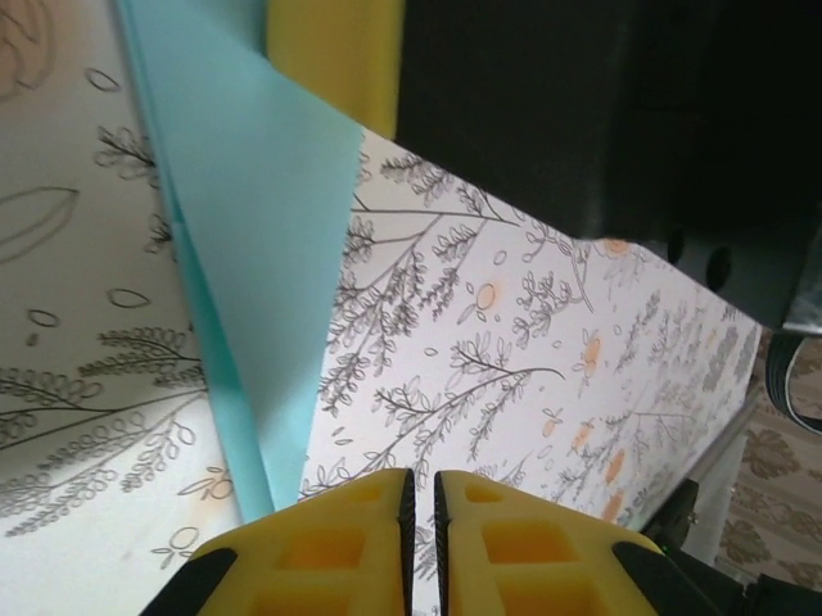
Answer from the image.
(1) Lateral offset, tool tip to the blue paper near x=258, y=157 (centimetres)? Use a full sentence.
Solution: The lateral move that lines the hand up with the blue paper near x=258, y=157 is 3.4 centimetres left.
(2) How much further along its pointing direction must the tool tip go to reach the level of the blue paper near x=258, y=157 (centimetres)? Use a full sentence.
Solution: The along-axis distance from the fingertips to the blue paper near x=258, y=157 works out to 3.6 centimetres.
